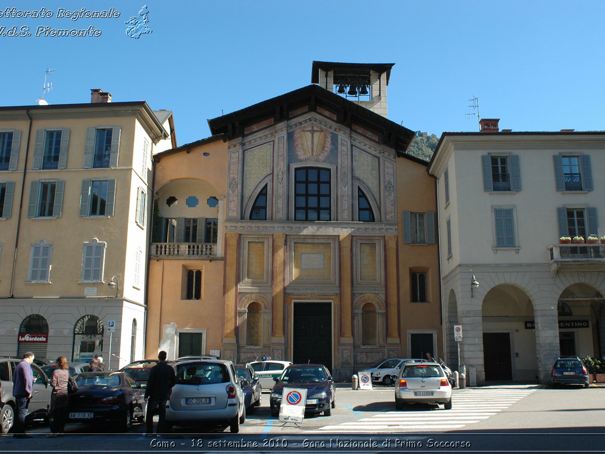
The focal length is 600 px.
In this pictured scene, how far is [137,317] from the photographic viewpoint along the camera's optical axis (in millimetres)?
30236

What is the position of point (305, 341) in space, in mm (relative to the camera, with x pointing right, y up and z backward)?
(139, -6127, -32033)

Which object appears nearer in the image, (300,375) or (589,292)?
(300,375)

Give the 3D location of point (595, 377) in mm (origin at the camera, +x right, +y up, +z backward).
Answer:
(13281, -6833, -26839)

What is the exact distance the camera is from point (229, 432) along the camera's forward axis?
13322 mm

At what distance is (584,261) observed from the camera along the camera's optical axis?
1078 inches

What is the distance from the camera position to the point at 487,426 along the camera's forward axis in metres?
13.8

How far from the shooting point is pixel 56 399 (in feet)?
42.0

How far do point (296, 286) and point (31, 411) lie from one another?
1894 cm

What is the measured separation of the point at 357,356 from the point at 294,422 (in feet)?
57.8

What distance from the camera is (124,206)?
2924cm

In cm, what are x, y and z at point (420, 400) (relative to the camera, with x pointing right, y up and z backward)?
(351, -516, -1768)

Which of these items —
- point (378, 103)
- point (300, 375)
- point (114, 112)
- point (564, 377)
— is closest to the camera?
point (300, 375)

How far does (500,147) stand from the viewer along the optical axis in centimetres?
2965

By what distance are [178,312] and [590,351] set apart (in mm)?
22076

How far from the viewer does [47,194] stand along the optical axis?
29925mm

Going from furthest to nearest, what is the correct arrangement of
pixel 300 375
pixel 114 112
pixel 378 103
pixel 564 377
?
pixel 378 103
pixel 114 112
pixel 564 377
pixel 300 375

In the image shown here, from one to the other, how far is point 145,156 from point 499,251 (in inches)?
740

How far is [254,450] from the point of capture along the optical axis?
10748mm

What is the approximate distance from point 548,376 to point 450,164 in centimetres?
1119

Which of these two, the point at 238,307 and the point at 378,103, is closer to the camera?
the point at 238,307

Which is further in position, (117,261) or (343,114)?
(343,114)

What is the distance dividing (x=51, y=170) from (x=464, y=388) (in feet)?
73.4
